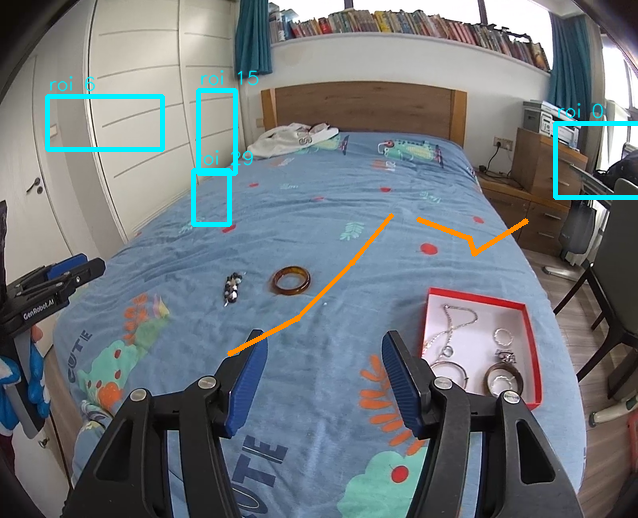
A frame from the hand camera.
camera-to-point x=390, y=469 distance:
220 mm
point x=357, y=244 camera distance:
587 mm
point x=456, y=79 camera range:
1151 mm
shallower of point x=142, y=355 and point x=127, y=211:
Point x=142, y=355
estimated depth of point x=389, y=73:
1292 mm
